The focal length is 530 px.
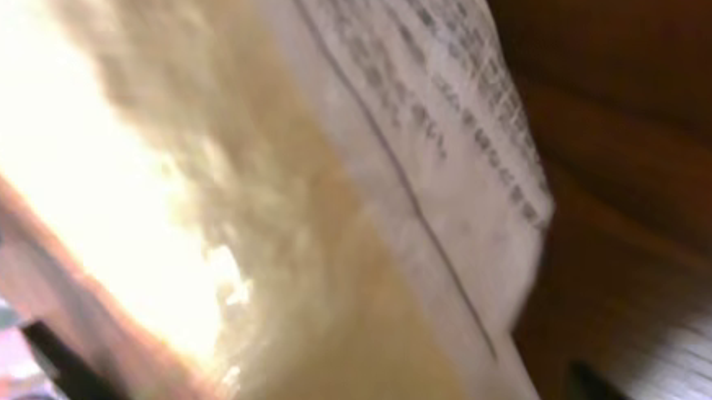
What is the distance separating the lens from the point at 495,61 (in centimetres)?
10.3

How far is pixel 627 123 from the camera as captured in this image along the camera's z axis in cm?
9.4

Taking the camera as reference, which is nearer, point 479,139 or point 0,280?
point 479,139

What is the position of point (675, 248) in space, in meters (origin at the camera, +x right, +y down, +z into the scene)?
(0.062, 0.009, 0.096)

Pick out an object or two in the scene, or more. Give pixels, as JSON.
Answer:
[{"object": "bag", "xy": [309, 221]}]

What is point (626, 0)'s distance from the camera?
0.09 m

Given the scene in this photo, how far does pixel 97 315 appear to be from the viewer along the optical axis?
17.59 inches

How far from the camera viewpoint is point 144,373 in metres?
0.43

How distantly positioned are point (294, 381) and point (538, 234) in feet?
0.21

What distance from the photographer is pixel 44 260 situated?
0.49m

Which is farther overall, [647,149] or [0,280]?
[0,280]

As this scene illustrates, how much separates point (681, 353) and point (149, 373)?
39.6cm

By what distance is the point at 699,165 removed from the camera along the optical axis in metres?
0.09

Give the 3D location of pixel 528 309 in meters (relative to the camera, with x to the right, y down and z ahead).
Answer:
(0.044, 0.028, 0.129)

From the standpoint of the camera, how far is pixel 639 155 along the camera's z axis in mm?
95

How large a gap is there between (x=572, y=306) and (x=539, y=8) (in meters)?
0.07

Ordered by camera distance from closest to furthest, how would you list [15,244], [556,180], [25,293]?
[556,180]
[15,244]
[25,293]
